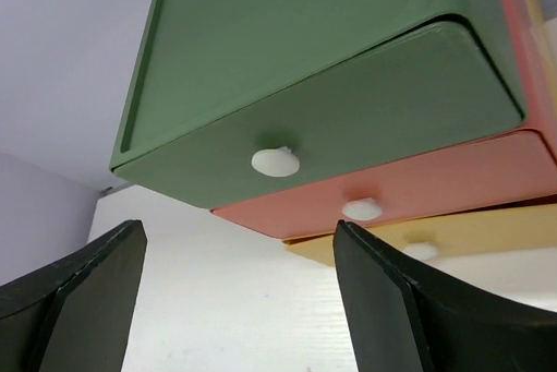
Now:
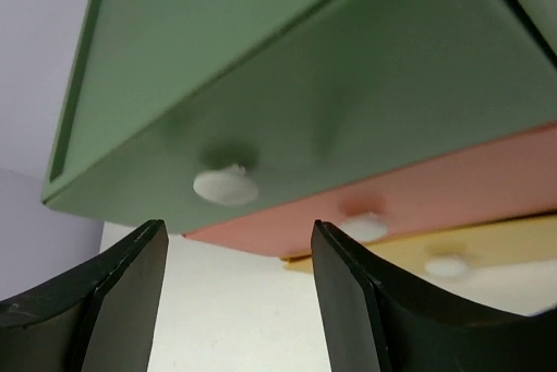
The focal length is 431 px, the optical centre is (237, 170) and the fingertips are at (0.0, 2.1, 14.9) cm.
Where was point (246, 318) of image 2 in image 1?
[240, 298]
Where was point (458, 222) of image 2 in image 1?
[434, 210]
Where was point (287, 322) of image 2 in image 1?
[279, 301]
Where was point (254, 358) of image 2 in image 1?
[244, 335]
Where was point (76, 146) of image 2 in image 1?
[147, 125]
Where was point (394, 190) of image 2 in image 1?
[389, 179]
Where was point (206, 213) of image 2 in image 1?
[246, 187]
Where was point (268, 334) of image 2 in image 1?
[260, 313]
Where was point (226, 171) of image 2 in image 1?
[279, 150]
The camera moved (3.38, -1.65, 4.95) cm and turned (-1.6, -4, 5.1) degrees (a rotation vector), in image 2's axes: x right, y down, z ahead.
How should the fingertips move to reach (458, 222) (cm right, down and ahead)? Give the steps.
Same point in image 1: (434, 210)
Lens distortion: small
Without the rotation = (434, 210) rotated by (1.6, 4, -5.1) degrees = (474, 179)
Shift in y = 179 − 222 = -43 px
Pixels from centre = 179 − 170 = 9 px
Depth = (focal length × move down − pixels from centre × move ahead) / shift = (431 × (-1.65) − 9 × 4.95) / (-43) = (-711.15 − 44.55) / (-43) = -755.7 / (-43) = 17.6 cm
Right of the camera = (x − centre x) × depth / focal length = (458 − 237) × 17.6 / 431 = 9.0 cm
Down from the camera = (y − centre y) × depth / focal length = (222 − 170) × 17.6 / 431 = 2.1 cm
From the fingertips = (right, down, depth) − fingertips = (9.0, 2.1, 17.6) − (0.0, 2.1, 14.9) = (9.0, 0.0, 2.7) cm
Between the fingers? no
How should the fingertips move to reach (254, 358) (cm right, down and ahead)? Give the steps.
Same point in image 1: (244, 335)
Lens distortion: small
Without the rotation = (244, 335) rotated by (1.6, 4, -5.1) degrees = (288, 319)
Shift in y = 319 − 358 = -39 px
Pixels from centre = 319 − 170 = 149 px
Depth = (focal length × move down − pixels from centre × move ahead) / shift = (431 × (-1.65) − 149 × 4.95) / (-39) = (-711.15 − 737.55) / (-39) = -1448.7 / (-39) = 37.1 cm
Right of the camera = (x − centre x) × depth / focal length = (254 − 237) × 37.1 / 431 = 1.5 cm
Down from the camera = (y − centre y) × depth / focal length = (358 − 170) × 37.1 / 431 = 16.2 cm
From the fingertips = (right, down, depth) − fingertips = (1.5, 16.2, 37.1) − (0.0, 2.1, 14.9) = (1.5, 14.1, 22.2) cm
Between the fingers? no
